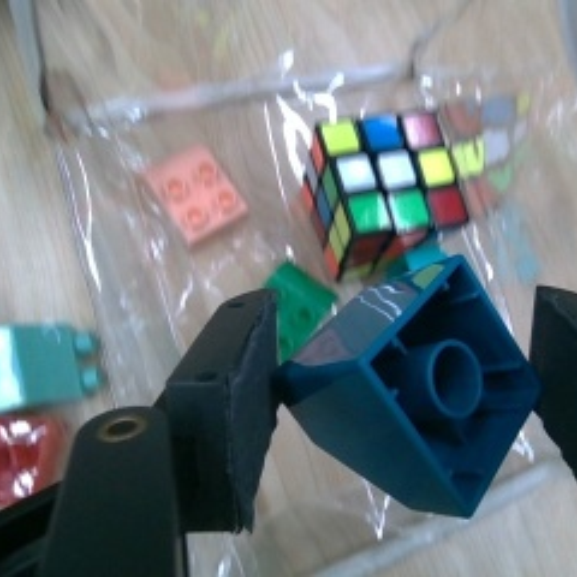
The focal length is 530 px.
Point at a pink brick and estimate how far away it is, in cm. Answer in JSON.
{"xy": [195, 191], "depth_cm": 23.8}
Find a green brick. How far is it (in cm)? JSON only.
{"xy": [299, 299], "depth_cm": 23.7}
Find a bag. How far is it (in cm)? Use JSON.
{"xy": [123, 272], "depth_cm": 24.1}
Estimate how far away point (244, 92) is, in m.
0.276
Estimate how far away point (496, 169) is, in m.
0.310
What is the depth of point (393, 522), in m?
0.241
